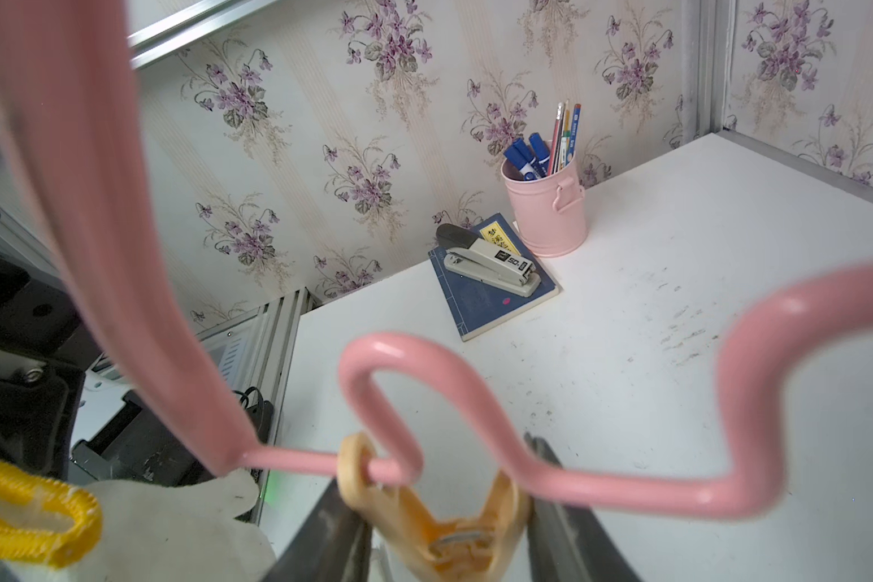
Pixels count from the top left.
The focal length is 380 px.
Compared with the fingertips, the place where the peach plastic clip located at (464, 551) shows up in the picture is lower.
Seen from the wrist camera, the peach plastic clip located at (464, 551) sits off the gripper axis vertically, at 1.5 cm down.
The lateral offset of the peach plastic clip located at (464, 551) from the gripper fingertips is 0.4 cm right.
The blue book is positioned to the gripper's right.
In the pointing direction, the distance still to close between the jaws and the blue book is 32.9 cm.
